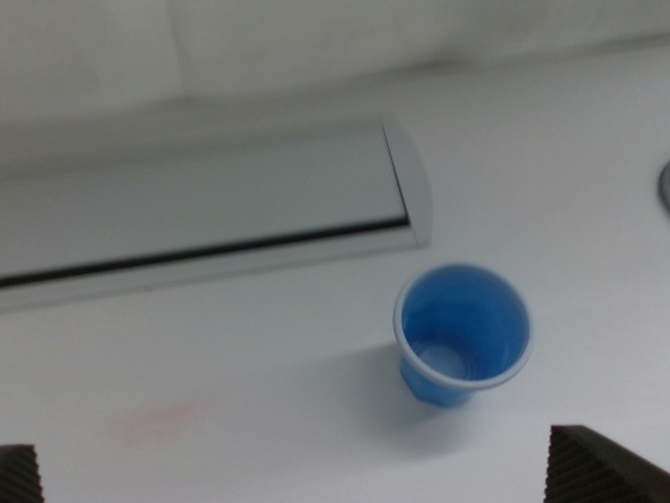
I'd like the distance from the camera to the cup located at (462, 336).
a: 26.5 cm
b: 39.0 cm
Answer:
b
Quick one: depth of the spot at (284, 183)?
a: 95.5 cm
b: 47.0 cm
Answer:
b
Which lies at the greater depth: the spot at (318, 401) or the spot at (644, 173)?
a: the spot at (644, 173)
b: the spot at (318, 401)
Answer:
a
